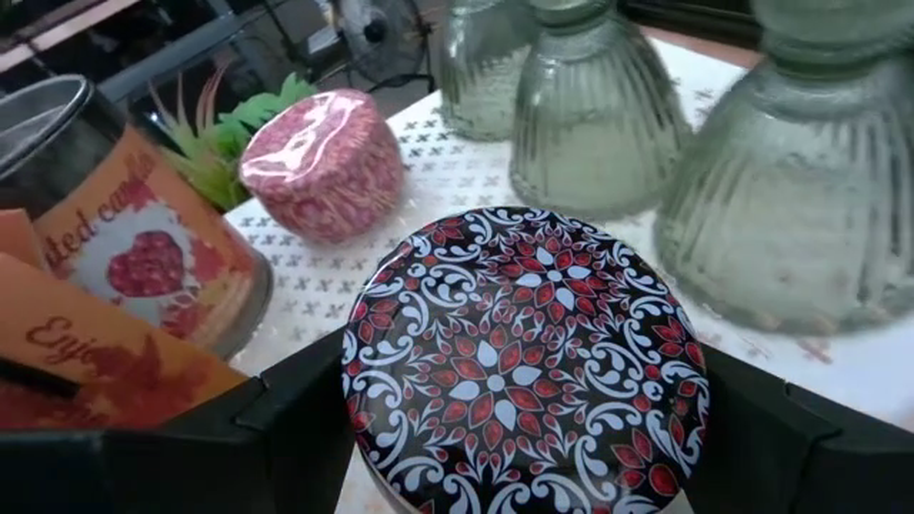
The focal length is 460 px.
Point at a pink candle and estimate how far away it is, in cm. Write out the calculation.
Pixel: (320, 162)
Opposite edges: (264, 207), (391, 131)
Span in pixels = sqrt((391 - 264)**2 + (207 - 131)**2) = 148 px
True span ~ 5.9 cm
Depth = focal length * true span / span in pixels = 460 * 5.9 / 148 = 18.3 cm
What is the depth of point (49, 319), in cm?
7.5
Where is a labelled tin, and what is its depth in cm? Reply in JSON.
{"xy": [127, 244], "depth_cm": 13.9}
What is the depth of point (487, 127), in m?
0.207
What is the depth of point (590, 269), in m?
0.083
